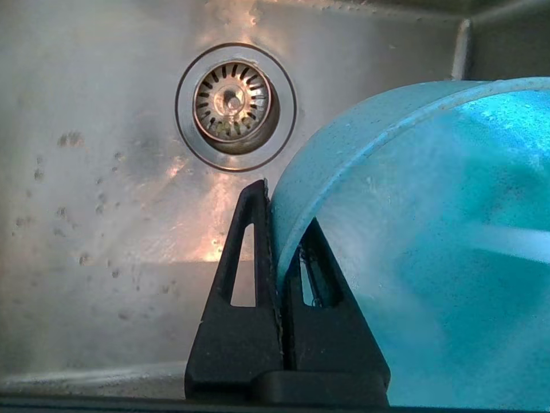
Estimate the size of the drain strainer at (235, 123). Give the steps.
Real size ≈ 11.5 cm
Edges: (235, 45), (235, 170)
Size in pixels = 170 − 45 = 125 px
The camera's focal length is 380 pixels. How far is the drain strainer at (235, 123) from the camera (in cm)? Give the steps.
Depth = focal length × real size ÷ size in pixels = 380 × 11.5 ÷ 125 = 35.0 cm
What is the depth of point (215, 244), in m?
0.375
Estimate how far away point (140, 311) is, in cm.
36.9
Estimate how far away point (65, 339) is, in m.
0.357
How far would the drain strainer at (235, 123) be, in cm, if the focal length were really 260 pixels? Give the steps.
Depth = focal length × real size ÷ size in pixels = 260 × 11.5 ÷ 125 = 23.9 cm
